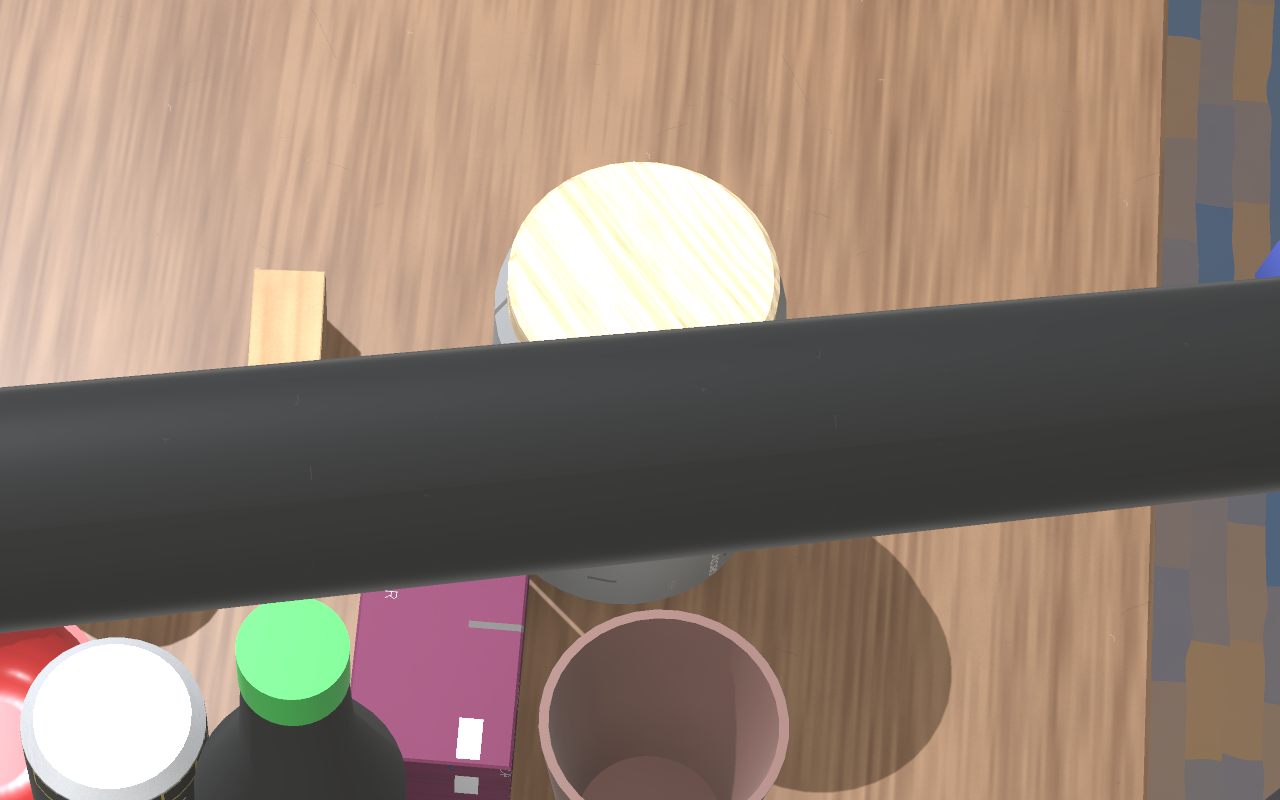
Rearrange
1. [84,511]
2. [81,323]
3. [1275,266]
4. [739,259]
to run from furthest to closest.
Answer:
[81,323] → [739,259] → [1275,266] → [84,511]

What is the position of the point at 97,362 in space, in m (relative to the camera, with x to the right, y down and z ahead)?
(-0.183, -0.013, 1.338)

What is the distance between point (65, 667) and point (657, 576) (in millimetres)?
225

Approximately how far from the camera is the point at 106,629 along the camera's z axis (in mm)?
1292

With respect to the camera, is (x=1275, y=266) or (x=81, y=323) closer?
(x=1275, y=266)

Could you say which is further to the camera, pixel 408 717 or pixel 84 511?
pixel 408 717

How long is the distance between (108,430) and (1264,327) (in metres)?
0.25

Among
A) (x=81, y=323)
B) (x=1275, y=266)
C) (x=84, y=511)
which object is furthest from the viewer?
(x=81, y=323)

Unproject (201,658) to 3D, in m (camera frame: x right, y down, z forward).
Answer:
(-0.142, 0.084, 1.289)

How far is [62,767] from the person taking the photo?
3.690ft

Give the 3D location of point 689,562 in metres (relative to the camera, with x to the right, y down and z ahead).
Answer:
(0.016, 0.053, 1.284)

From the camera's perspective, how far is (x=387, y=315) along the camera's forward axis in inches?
53.27

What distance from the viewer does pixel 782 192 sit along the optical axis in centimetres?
138.4

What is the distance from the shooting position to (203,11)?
1407 millimetres

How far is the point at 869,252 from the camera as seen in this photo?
1.38 m

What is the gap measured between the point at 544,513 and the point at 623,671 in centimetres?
45.3

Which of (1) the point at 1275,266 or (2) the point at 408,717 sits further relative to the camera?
(2) the point at 408,717

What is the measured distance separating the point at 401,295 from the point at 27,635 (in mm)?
181

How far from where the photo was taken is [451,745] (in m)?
1.23

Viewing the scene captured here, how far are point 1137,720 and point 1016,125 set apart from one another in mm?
230

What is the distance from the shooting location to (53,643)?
4.166ft

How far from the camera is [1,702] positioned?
4.179ft

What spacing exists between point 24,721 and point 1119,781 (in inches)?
14.40
